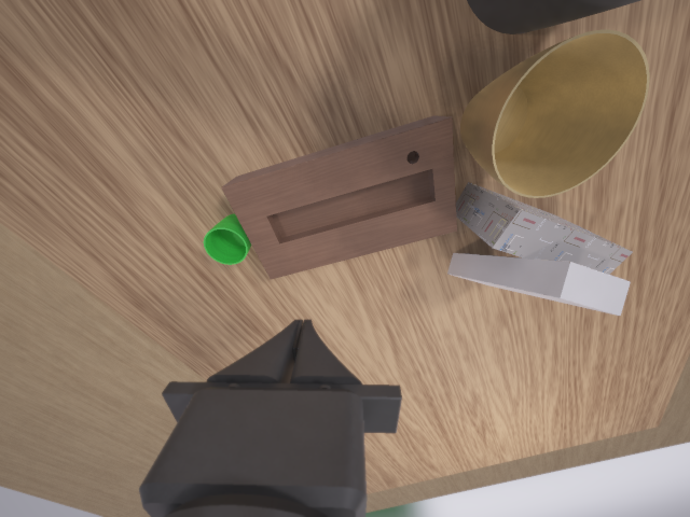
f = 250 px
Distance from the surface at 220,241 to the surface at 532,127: 32.4 centimetres
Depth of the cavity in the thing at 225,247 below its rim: 3.5 centimetres
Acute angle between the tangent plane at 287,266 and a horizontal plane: 0 deg
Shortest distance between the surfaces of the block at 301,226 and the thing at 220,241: 0.4 centimetres
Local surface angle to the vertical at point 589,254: 90 deg
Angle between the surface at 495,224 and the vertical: 0 deg
